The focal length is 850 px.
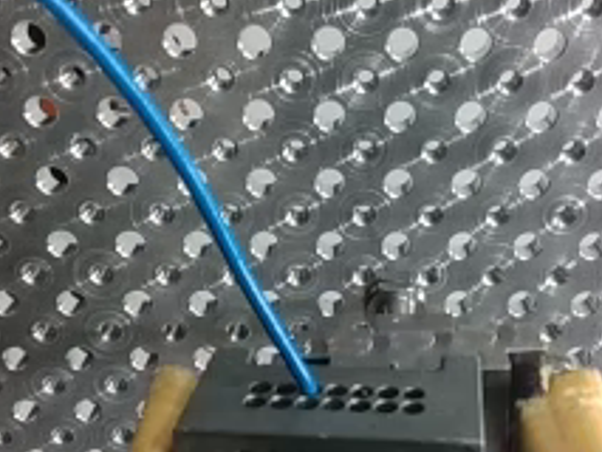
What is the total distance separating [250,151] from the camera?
24.9cm

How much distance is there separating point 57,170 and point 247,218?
2.20 inches

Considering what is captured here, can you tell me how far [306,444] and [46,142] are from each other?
16.1 centimetres

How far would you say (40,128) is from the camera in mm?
249

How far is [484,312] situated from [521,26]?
0.292ft

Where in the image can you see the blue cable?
(190, 179)

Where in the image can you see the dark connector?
(323, 430)

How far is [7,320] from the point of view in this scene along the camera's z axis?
273mm

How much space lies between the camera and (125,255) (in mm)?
263

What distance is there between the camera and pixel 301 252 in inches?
10.27

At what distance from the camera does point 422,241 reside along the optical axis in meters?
0.257

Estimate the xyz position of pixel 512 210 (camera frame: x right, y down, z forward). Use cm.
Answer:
(6.4, -0.5, 25.2)

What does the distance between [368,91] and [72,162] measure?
0.287ft

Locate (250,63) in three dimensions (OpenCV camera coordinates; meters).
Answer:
(-0.014, -0.045, 0.239)

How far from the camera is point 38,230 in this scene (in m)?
0.261

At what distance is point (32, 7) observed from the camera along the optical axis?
23.6 centimetres
